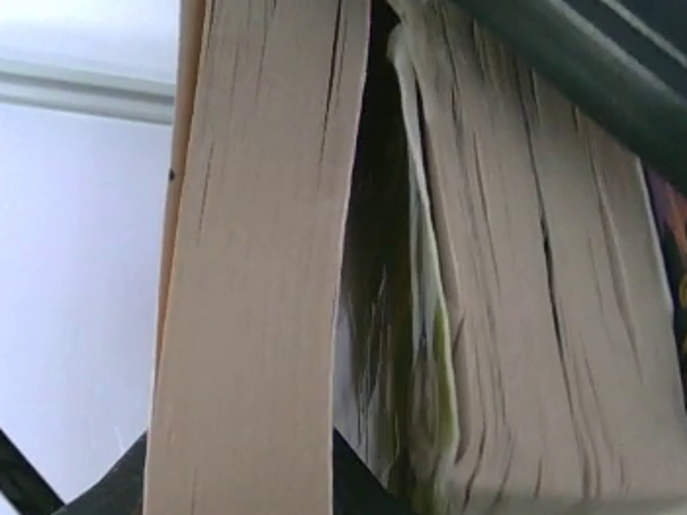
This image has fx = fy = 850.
Prompt: What depth does the camera see point <44, 181> at? Answer in mm. Number only.
Response: 716

Prompt: From this vantage point, how far off is point <474, 402>? Answer in mm. Number only.
Response: 100

Prompt: Checking: how far is point <494, 114> from my camera right now? Answer in mm. Number only.
Response: 124

Prompt: How far back from the lens is point <449, 98>? Answer in mm. Number only.
Response: 124

Prompt: When you look at this picture and think about how far things are from the camera, which would you say is nearer, point <568, 271> or point <89, 288>?
Response: point <568, 271>

Prompt: Point <474, 402> to point <89, 288>, how far? Answer in mm. Number only.
Response: 662

Prompt: does the camera sit more than 70 mm from point <116, 508>
Yes or no?
Response: Yes

